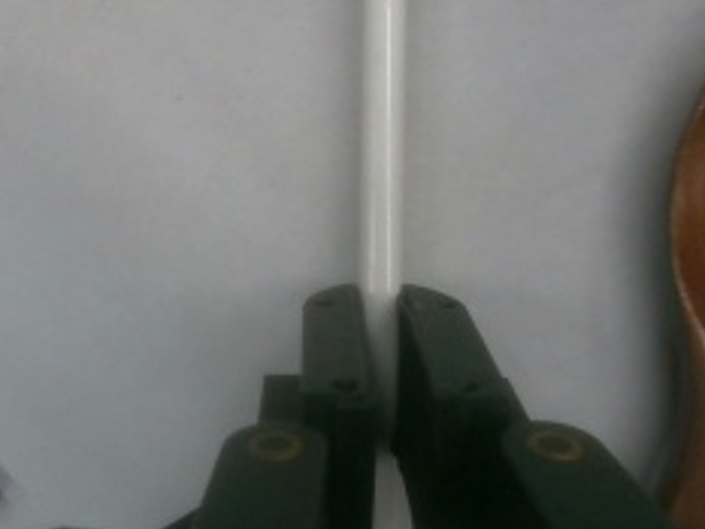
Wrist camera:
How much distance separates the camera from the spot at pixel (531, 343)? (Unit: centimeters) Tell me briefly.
The spot at pixel (531, 343) has a depth from the camera of 11.2 cm.
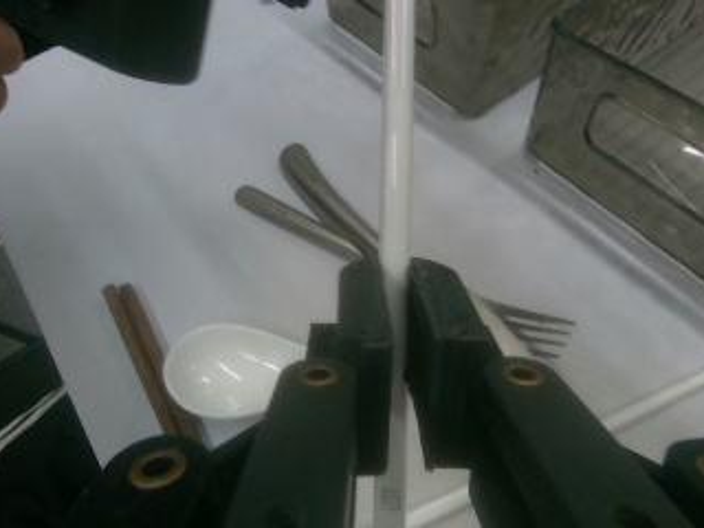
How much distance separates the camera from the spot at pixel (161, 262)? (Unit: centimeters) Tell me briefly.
The spot at pixel (161, 262) has a depth from the camera of 26.1 cm.
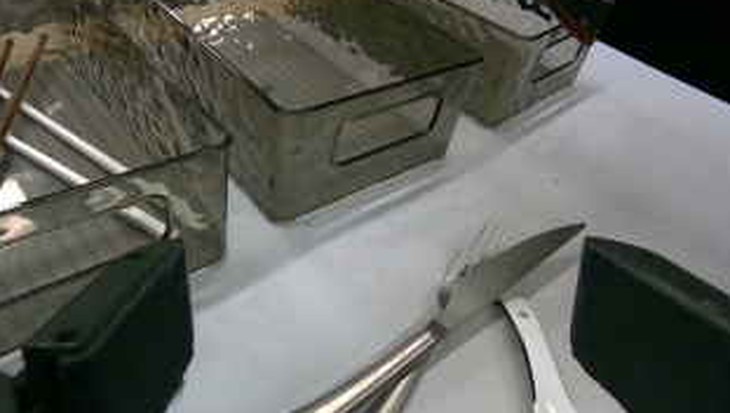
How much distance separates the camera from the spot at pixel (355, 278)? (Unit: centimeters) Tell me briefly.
The spot at pixel (355, 278) has a depth from the camera of 27.6 cm.
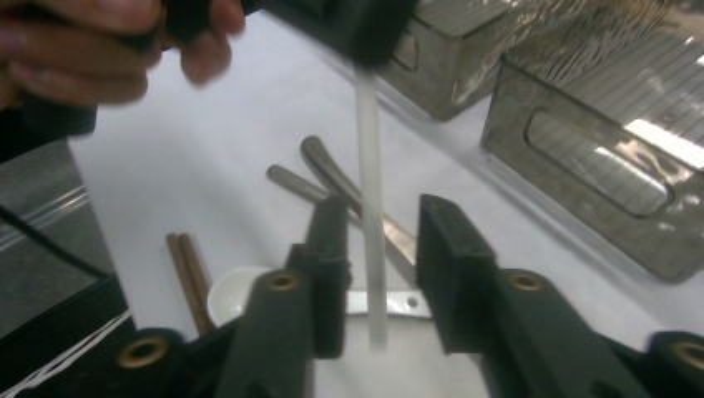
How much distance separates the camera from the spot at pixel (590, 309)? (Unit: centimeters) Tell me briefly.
The spot at pixel (590, 309) has a depth from the camera of 20.4 cm.
